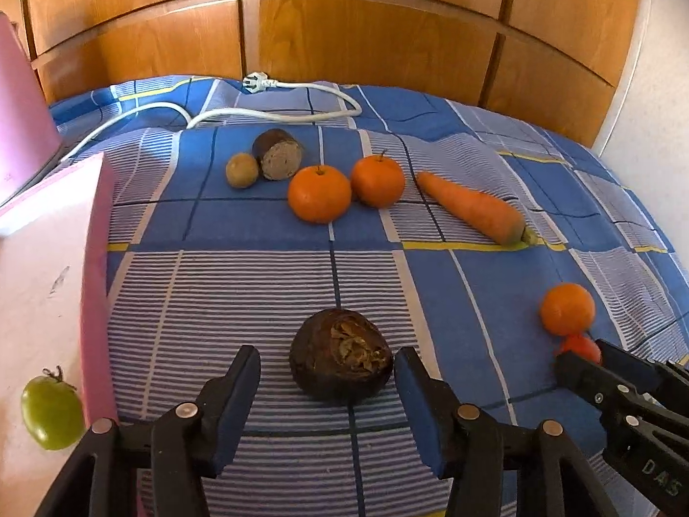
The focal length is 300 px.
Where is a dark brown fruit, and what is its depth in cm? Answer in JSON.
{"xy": [341, 362], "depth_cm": 11.2}
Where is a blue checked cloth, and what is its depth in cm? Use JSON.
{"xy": [255, 294], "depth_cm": 15.5}
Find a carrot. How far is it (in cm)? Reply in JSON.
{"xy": [471, 207], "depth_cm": 19.6}
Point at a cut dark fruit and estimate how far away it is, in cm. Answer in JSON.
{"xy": [278, 154], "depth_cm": 20.8}
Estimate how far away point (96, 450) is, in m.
0.050
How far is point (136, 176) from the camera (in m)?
0.219
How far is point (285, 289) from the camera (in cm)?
15.8
